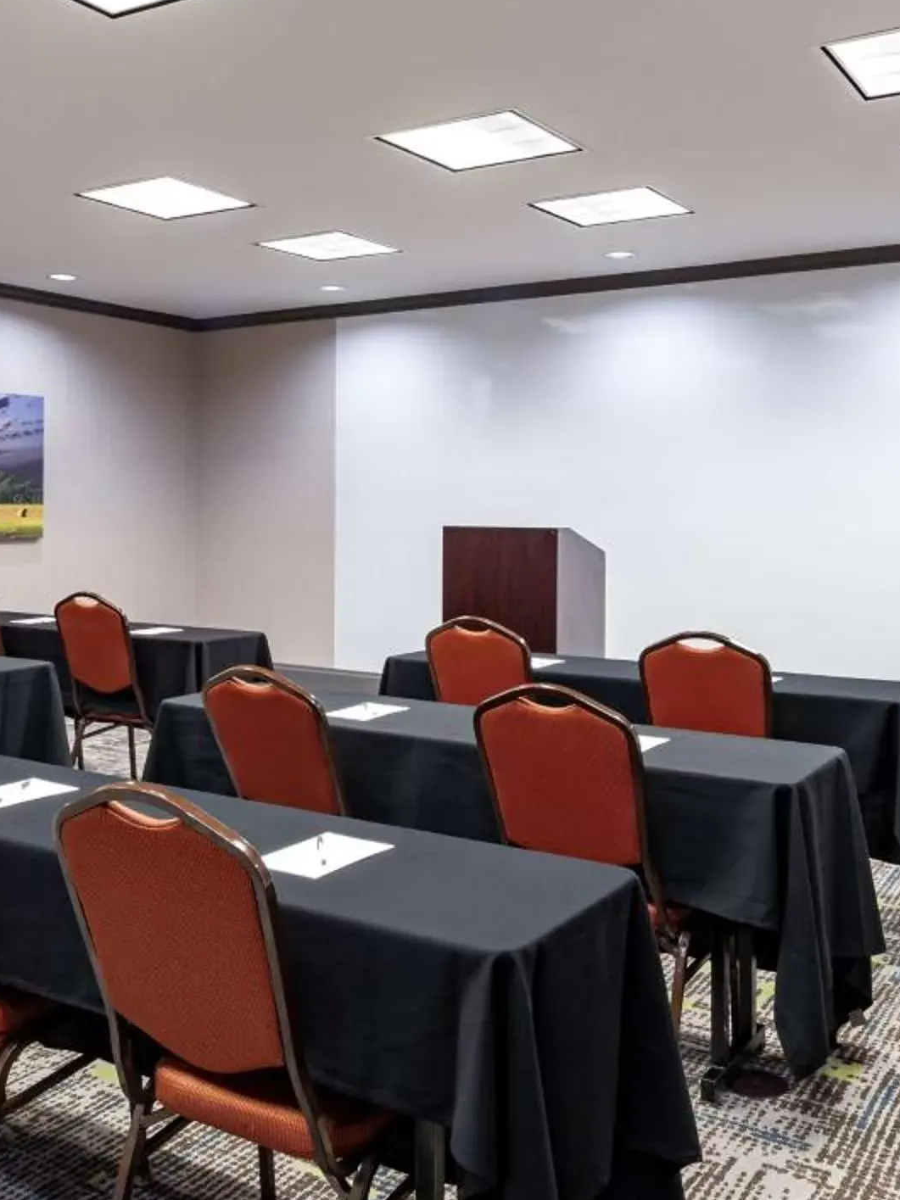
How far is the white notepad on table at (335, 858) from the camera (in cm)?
239.1
